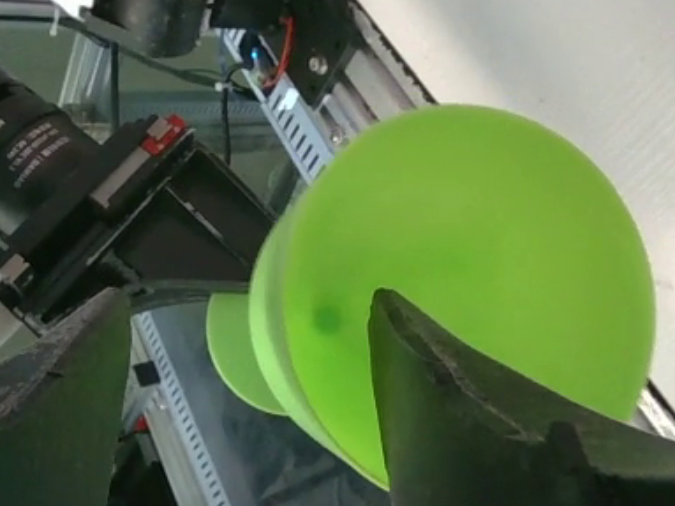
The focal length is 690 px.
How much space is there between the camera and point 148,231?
26.9 centimetres

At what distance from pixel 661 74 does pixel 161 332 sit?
1.977 feet

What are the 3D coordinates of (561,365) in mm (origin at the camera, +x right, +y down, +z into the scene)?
(50, 25, 165)

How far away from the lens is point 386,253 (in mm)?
159

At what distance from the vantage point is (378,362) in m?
0.141

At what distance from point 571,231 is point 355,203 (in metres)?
0.051

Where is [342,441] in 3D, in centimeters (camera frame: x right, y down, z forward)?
(0.1, 4.1, 15.4)

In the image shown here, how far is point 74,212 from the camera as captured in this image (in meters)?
0.251

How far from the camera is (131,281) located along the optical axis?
0.865 feet

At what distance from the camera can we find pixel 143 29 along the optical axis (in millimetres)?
440

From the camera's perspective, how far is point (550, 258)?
16.6 cm

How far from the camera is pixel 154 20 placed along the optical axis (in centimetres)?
43.6

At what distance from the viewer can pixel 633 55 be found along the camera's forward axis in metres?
0.342

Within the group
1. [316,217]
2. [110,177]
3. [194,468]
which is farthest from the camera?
[194,468]

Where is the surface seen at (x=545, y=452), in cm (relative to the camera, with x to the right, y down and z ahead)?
(2.0, 1.9, 7.0)

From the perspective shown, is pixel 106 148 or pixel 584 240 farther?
pixel 106 148

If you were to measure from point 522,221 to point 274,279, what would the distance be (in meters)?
0.059

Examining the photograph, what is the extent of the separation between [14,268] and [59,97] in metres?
0.717

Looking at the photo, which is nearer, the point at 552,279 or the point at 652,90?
the point at 552,279

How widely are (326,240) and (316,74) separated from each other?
1.217ft

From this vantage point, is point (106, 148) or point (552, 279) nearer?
point (552, 279)

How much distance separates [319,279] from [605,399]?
0.070 m

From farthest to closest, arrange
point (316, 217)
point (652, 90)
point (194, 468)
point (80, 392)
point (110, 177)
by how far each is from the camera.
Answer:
point (194, 468), point (652, 90), point (110, 177), point (316, 217), point (80, 392)
